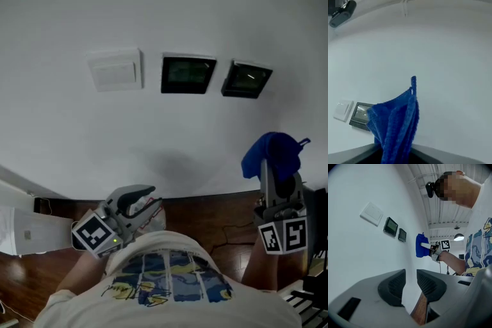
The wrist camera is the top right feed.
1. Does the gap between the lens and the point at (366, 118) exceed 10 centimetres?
yes
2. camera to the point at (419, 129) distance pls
about 20.6 centimetres
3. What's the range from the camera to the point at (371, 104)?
about 27.5 centimetres
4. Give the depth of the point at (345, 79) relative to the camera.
about 39.4 centimetres
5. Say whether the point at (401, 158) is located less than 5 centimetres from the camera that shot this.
no
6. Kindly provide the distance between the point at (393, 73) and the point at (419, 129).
about 23.1 centimetres
